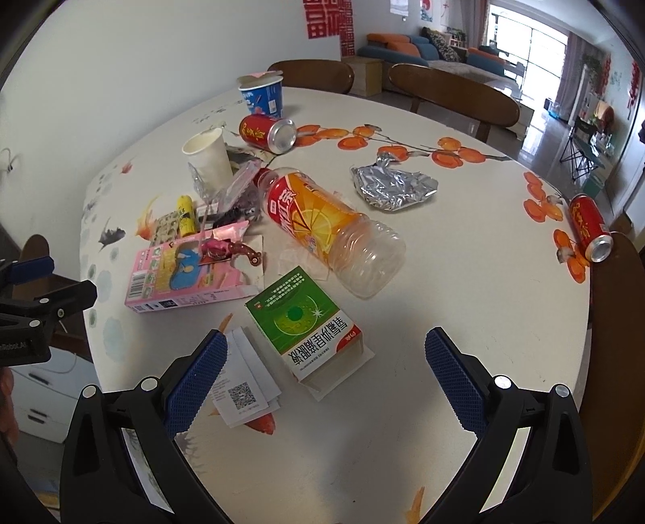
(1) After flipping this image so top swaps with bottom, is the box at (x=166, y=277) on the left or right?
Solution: left
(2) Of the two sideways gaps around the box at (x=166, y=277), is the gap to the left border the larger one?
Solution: no
